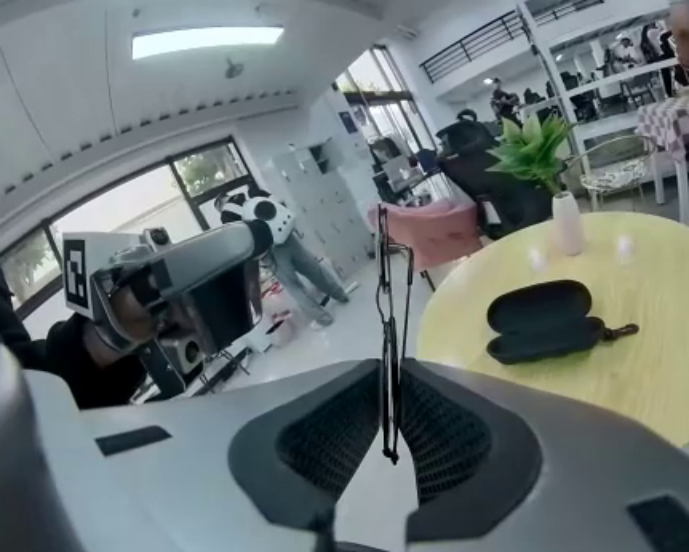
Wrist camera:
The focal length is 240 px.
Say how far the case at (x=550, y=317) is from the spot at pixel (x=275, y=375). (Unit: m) 2.30 meters
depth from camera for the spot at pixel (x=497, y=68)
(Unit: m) 4.61 meters
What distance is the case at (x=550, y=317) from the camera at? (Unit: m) 0.29 meters
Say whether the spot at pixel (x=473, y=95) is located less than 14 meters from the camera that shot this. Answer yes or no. yes
